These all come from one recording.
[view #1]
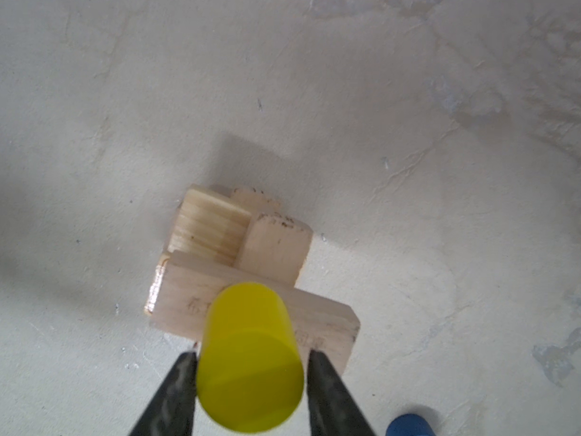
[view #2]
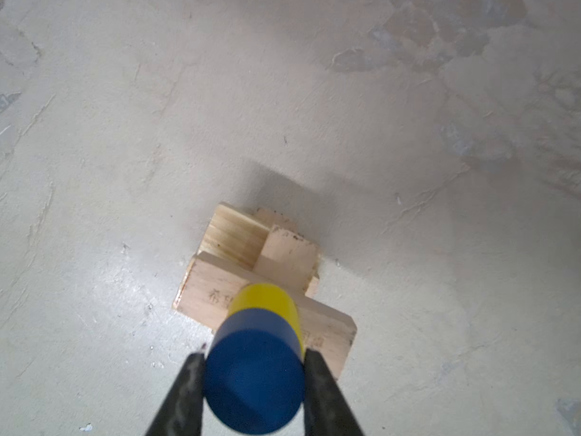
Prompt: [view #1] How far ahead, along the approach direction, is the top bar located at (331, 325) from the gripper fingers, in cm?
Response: 2.4 cm.

